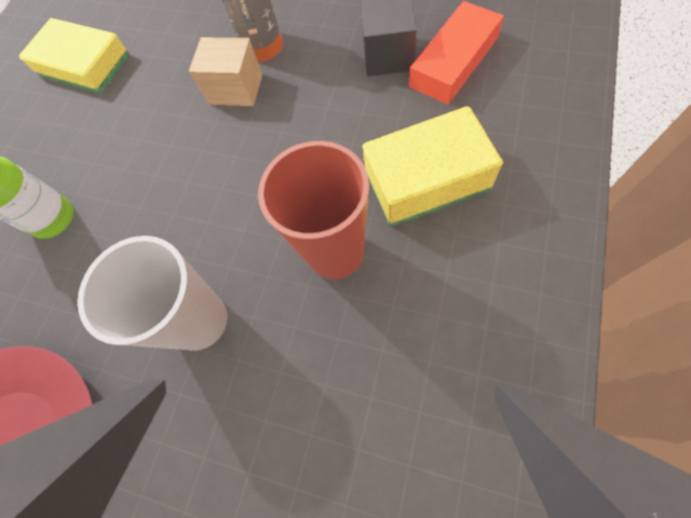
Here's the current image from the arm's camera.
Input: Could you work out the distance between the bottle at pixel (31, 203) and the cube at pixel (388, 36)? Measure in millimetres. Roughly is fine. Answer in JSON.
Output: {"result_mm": 334}
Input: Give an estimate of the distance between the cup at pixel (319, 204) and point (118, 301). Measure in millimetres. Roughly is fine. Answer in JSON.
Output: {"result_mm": 153}
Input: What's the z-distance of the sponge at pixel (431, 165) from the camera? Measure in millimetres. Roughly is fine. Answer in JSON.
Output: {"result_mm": 308}
